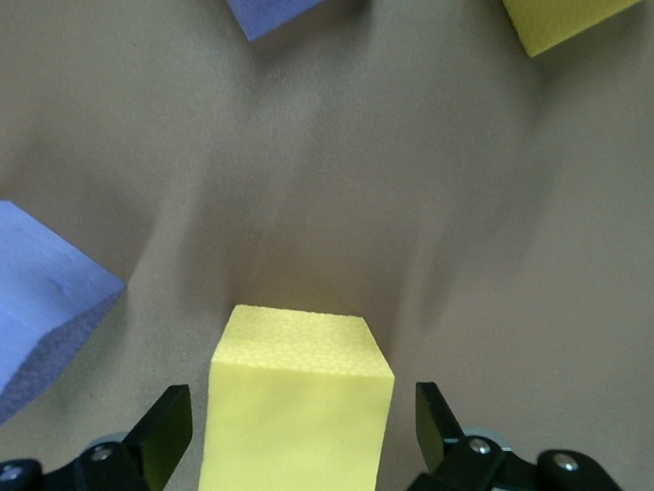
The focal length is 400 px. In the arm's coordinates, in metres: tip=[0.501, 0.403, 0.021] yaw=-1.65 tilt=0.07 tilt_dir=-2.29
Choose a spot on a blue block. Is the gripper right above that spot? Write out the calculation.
Blue block: at (57, 294)
Spot straight below the gripper: (303, 391)
Gap right in the image ≈ -0.086 m
Gap up in the image ≈ 0.048 m
Image right, in the arm's axes = (cos(yaw), sin(yaw)) = (cos(-1.65), sin(-1.65)) = (-0.079, -0.997)
Image up, in the arm's axes = (-sin(yaw), cos(yaw)) = (0.997, -0.079)
Move = gap right * image right + gap up * image up = -0.086 * (-0.079, -0.997) + 0.048 * (0.997, -0.079) = (0.055, 0.082) m
New position = tip + move = (0.501, 0.403) + (0.055, 0.082) = (0.556, 0.485) m
Distance to move = sqrt(0.055^2 + 0.082^2) = 0.099 m
Lined up (within 0.02 m)? 0.099 >= 0.02, so no
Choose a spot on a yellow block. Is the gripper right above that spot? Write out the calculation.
Yellow block: at (300, 381)
Spot straight below the gripper: (303, 391)
Gap right in the image ≈ -0.001 m
Gap up in the image ≈ 0.023 m
Image right, in the arm's axes = (cos(yaw), sin(yaw)) = (cos(-1.65), sin(-1.65)) = (-0.079, -0.997)
Image up, in the arm's axes = (-sin(yaw), cos(yaw)) = (0.997, -0.079)
Move = gap right * image right + gap up * image up = -0.001 * (-0.079, -0.997) + 0.023 * (0.997, -0.079) = (0.023, -0.001) m
New position = tip + move = (0.501, 0.403) + (0.023, -0.001) = (0.524, 0.402) m
Distance to move = sqrt(0.023^2 + (-0.001)^2) = 0.023 m
Lined up (within 0.02 m)? 0.023 >= 0.02, so no
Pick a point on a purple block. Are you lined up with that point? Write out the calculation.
Purple block: at (258, 15)
Spot straight below the gripper: (303, 391)
Gap right in the image ≈ -0.015 m
Gap up in the image ≈ 0.152 m
Image right, in the arm's axes = (cos(yaw), sin(yaw)) = (cos(-1.65), sin(-1.65)) = (-0.079, -0.997)
Image up, in the arm's axes = (-sin(yaw), cos(yaw)) = (0.997, -0.079)
Move = gap right * image right + gap up * image up = -0.015 * (-0.079, -0.997) + 0.152 * (0.997, -0.079) = (0.153, 0.003) m
New position = tip + move = (0.501, 0.403) + (0.153, 0.003) = (0.654, 0.406) m
Distance to move = sqrt(0.153^2 + 0.003^2) = 0.153 m
Lined up (within 0.02 m)? 0.153 >= 0.02, so no
